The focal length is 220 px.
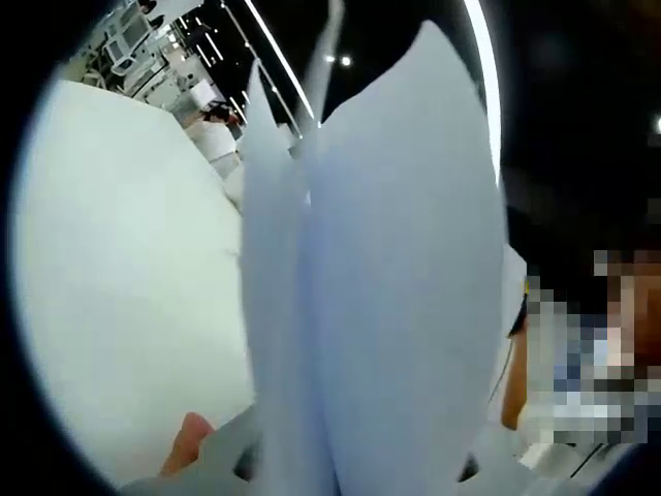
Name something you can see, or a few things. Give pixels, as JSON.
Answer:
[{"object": "close papers", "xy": [382, 310]}, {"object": "white tabletop", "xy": [124, 289]}]

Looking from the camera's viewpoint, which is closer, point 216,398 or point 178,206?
point 216,398

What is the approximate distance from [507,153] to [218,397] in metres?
2.600

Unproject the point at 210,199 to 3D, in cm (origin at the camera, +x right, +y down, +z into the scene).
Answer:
(-30.4, -11.1, 40.9)

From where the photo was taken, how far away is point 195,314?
0.401ft

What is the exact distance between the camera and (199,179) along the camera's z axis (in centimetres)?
43.3

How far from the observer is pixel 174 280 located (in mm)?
123

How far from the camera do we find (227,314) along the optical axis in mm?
166

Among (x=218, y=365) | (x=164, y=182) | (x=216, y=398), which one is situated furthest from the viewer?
(x=164, y=182)

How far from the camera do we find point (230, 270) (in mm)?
252

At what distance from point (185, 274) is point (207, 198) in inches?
12.56

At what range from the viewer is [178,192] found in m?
0.237

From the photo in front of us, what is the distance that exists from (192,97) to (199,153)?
7.016 feet

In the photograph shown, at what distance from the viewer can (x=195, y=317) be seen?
12.0cm

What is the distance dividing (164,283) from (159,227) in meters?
0.072

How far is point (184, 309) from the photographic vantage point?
0.114 m

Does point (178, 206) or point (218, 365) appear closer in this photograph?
point (218, 365)

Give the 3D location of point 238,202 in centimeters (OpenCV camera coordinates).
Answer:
(-37.7, -16.6, 67.8)
